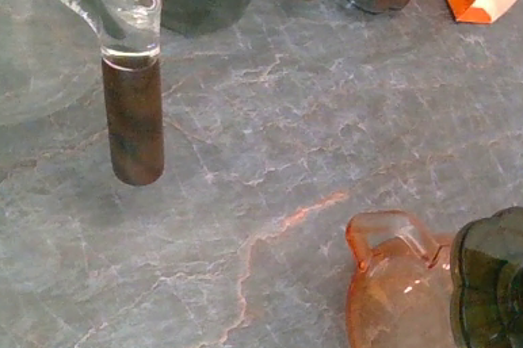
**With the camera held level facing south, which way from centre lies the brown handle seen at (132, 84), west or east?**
East

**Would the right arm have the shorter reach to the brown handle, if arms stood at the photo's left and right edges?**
No

